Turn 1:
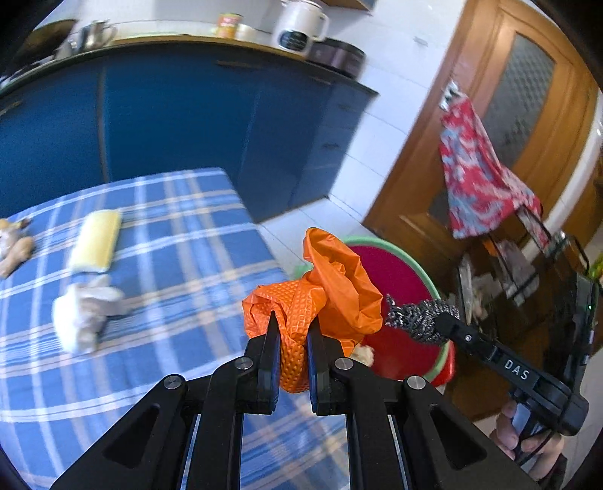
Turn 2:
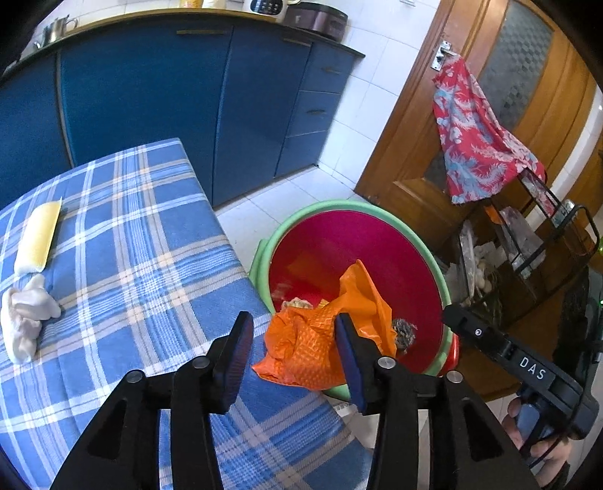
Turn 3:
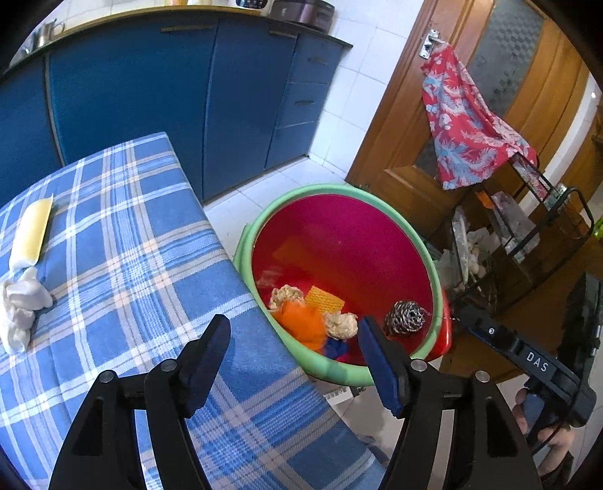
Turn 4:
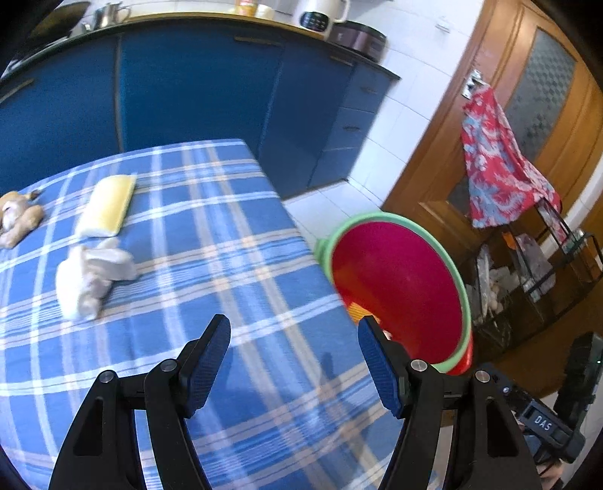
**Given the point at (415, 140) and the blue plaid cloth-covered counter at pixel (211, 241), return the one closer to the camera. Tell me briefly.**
The blue plaid cloth-covered counter at pixel (211, 241) sits closer.

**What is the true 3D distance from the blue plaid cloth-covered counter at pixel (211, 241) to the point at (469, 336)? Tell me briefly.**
About 33.9 cm, straight-line.

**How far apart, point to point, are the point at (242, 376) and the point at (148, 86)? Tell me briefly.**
Around 59.6 cm, point to point.

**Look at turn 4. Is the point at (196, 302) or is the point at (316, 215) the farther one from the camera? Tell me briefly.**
Looks like the point at (316, 215).

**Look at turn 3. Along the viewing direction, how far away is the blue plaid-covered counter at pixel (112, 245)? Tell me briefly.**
Roughly 16.2 cm from the viewpoint.

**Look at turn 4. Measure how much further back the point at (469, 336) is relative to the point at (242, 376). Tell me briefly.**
It's 9.1 cm deeper.

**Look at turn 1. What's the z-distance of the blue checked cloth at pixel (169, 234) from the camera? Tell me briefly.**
24.6 cm or so.

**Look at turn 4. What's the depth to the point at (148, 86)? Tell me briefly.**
The depth is 34.1 cm.

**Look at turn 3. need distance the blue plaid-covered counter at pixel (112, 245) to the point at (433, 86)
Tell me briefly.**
Approximately 112.6 cm.

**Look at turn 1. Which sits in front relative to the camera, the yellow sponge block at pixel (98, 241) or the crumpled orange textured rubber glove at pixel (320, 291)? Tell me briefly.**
the crumpled orange textured rubber glove

